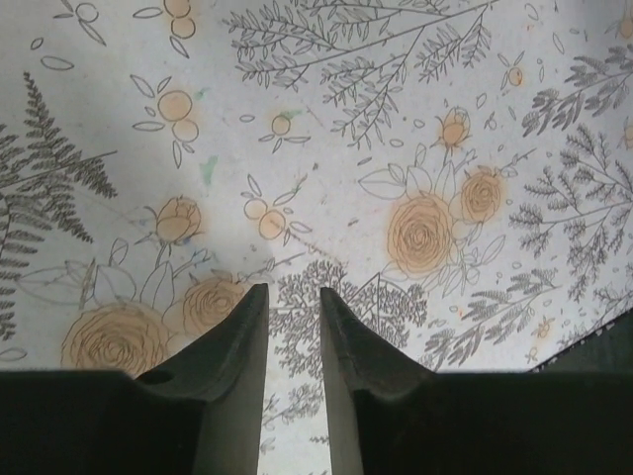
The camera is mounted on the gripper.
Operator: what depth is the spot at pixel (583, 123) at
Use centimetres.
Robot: approximately 25 centimetres
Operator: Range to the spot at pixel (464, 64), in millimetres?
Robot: approximately 211 millimetres
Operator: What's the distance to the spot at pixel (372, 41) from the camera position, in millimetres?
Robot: approximately 190 millimetres
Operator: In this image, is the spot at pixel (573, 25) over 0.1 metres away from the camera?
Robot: yes
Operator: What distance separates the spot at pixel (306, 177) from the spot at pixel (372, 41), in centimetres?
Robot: approximately 7 centimetres
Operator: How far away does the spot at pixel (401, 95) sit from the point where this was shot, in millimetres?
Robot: approximately 199 millimetres
